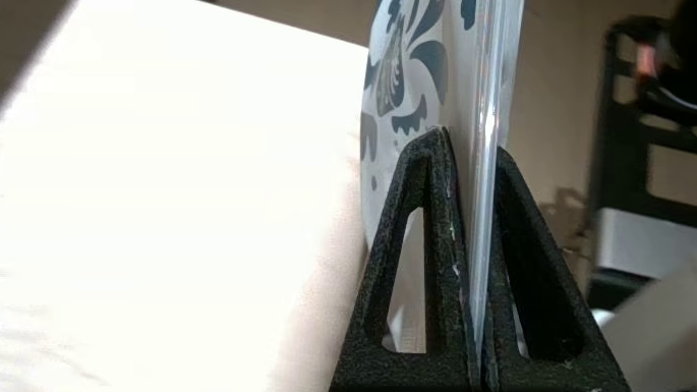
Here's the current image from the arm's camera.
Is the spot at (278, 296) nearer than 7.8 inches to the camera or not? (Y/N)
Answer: N
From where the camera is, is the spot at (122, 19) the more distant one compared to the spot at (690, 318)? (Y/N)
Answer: Y
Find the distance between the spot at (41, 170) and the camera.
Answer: It's about 13.8 inches away.
